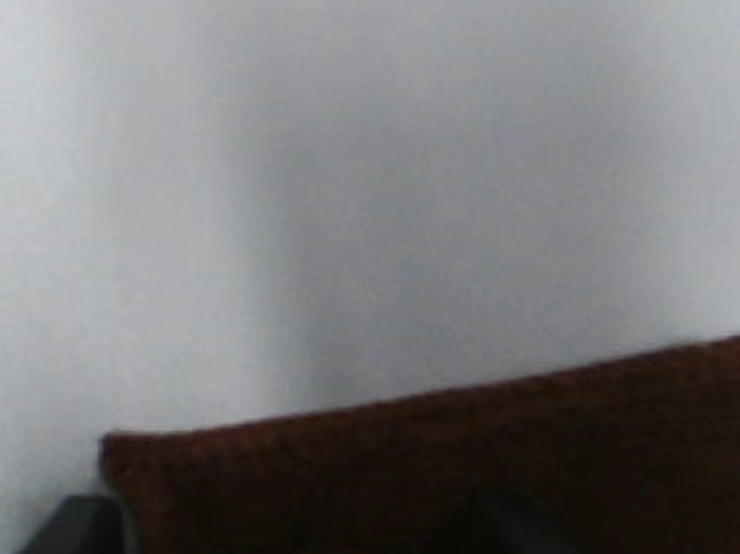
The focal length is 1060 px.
Operator: Give me the direct distance from the spot at (x=516, y=446) to the towel seen at (x=728, y=513). [centimetres]
(Use "NOT_FOUND" if it's out of view.)
Robot: Approximately 2.6 cm.
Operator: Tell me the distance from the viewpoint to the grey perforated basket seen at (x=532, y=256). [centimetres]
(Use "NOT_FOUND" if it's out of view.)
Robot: NOT_FOUND
Operator: Depth of the spot at (x=712, y=427) from the viewer (centimetres)?
Robot: Approximately 13.0 cm.
Operator: Compute the depth of the spot at (x=686, y=234) in camera coordinates. [centimetres]
Robot: Approximately 13.7 cm.
